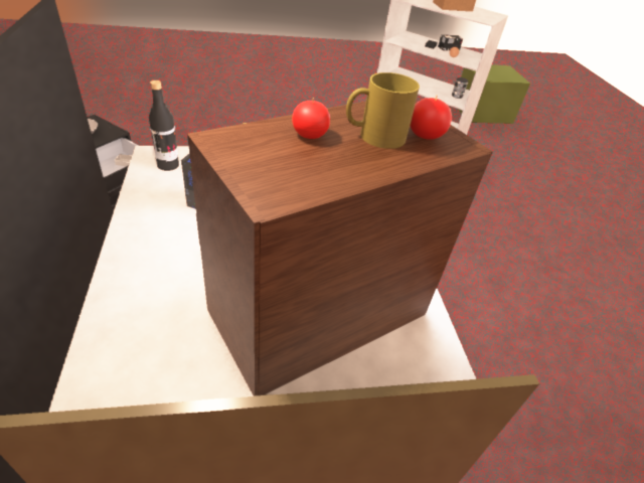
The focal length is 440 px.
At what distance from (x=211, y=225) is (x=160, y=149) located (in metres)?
0.787

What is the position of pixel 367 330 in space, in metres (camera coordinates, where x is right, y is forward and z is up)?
(0.108, 1.044, -0.211)

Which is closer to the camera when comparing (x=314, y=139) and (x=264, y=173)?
(x=264, y=173)

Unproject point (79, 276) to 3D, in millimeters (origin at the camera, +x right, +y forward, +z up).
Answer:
(-801, 1462, -115)

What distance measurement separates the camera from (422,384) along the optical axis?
809 mm

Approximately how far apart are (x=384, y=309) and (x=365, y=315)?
0.194 feet

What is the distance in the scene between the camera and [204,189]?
2.618ft

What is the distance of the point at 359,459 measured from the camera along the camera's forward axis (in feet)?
3.166

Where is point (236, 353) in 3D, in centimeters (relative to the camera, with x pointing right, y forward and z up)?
(-18.7, 97.2, -24.7)

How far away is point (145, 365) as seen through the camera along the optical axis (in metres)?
0.986

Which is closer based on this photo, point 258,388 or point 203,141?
point 203,141

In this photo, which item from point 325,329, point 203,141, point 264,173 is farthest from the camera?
point 325,329

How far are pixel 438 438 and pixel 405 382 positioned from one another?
0.133 meters

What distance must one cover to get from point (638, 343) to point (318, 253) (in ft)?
8.018

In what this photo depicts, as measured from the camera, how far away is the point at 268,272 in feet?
2.315

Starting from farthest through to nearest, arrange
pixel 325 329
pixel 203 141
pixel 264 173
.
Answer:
1. pixel 325 329
2. pixel 203 141
3. pixel 264 173

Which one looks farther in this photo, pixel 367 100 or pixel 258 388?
pixel 258 388

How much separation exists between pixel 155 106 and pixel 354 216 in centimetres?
96.7

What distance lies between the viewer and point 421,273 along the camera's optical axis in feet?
3.304

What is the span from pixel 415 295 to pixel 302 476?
484 millimetres

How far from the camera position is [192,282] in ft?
3.872

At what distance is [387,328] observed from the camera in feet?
3.610

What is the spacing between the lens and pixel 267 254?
0.677 meters
